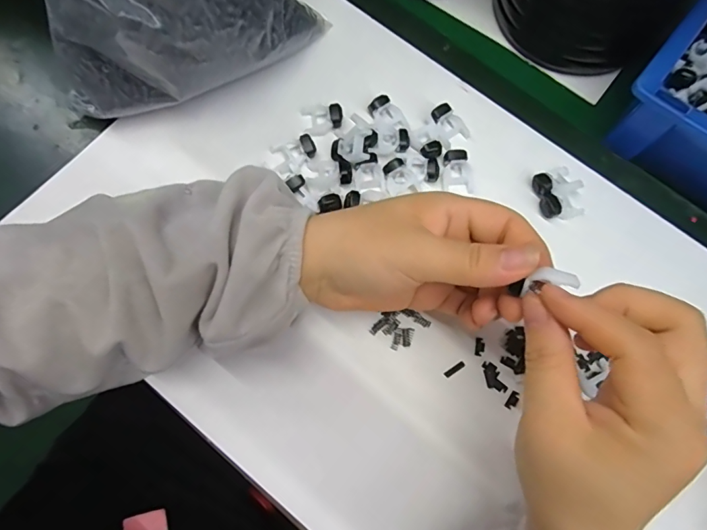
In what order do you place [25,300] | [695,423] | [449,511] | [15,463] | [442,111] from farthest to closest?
[15,463] → [442,111] → [449,511] → [25,300] → [695,423]

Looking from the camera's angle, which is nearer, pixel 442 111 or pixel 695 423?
pixel 695 423

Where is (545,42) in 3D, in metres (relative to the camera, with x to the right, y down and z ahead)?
(0.153, -0.178, 0.356)

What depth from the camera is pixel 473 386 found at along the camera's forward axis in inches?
11.27

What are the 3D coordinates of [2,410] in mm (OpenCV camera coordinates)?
(-187, 77, 234)

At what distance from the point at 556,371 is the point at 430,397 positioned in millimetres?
108

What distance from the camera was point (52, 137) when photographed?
1.039 feet

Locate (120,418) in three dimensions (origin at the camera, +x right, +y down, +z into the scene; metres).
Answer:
(-0.211, 0.139, 0.400)

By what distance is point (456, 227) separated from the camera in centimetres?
22.8

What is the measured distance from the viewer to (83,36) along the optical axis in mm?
265

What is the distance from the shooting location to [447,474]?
27.1cm

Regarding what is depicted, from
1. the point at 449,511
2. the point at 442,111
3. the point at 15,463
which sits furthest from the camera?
the point at 15,463

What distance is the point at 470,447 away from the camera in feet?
0.899

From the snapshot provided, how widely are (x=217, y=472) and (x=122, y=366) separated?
0.765 feet

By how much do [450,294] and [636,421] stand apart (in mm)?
109

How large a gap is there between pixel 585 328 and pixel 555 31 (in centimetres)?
26.8

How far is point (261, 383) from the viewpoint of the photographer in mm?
275

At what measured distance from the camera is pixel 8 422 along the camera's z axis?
9.42 inches

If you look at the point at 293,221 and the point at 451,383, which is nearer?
the point at 293,221

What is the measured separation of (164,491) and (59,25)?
38.7cm

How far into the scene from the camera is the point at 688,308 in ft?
0.604

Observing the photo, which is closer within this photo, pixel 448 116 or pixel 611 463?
pixel 611 463

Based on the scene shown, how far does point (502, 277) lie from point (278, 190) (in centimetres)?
12.4
